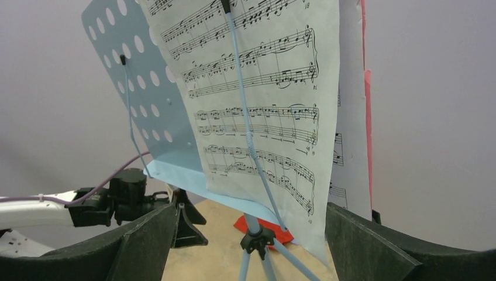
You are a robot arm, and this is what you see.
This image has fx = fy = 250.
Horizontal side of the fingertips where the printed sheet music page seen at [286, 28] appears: right
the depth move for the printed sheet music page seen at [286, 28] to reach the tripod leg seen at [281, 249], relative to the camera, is farther
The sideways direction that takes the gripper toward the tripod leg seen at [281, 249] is right.
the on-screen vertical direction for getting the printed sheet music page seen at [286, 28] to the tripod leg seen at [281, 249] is down
